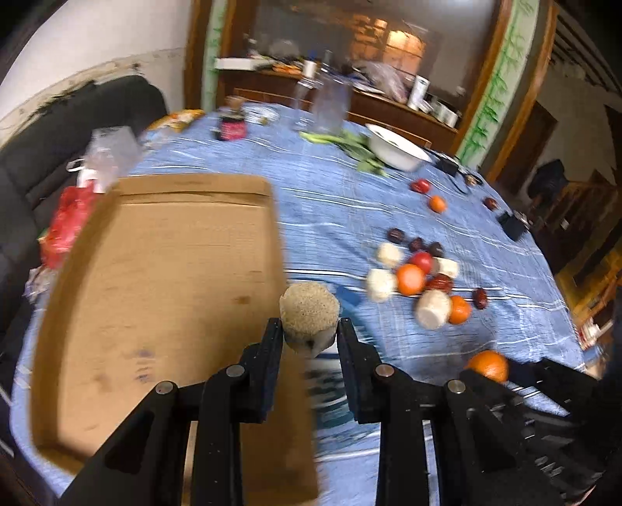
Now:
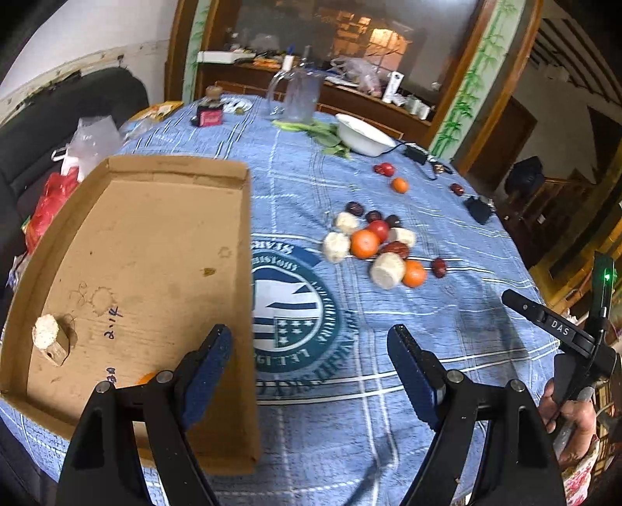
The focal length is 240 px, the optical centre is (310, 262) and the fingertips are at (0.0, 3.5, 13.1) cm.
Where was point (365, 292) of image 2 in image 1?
[410, 334]
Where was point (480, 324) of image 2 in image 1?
[516, 357]
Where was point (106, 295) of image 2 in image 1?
[132, 335]
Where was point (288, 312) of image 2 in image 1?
[332, 363]
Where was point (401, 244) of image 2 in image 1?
[445, 277]
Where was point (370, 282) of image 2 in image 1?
[415, 323]
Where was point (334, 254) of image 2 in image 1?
[378, 294]
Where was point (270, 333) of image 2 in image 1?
[313, 388]
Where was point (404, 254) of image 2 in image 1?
[449, 290]
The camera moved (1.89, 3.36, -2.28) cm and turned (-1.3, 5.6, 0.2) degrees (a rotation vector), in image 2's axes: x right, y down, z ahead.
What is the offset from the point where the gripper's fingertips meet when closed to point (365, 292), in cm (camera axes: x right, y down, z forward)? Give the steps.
In image 1: (410, 334)
Lens distortion: too large to triangulate
Estimated depth ≈ 24.2 cm
Right of the camera ≈ 5.7 cm
Down from the camera ≈ 3.1 cm
Offset = (right, down, depth) - fingertips = (5.7, 3.1, 24.2) - (0.0, 3.5, 13.1) = (5.7, -0.4, 11.1) cm
Between the fingers? no
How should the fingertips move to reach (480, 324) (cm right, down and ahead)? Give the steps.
In image 1: (516, 357)
Lens distortion: too large to triangulate
Estimated depth ≈ 25.6 cm
Right of the camera ≈ 23.0 cm
Down from the camera ≈ 8.5 cm
Offset = (right, down, depth) - fingertips = (23.0, 8.5, 25.6) - (0.0, 3.5, 13.1) = (23.0, 5.0, 12.5) cm
Between the fingers? no
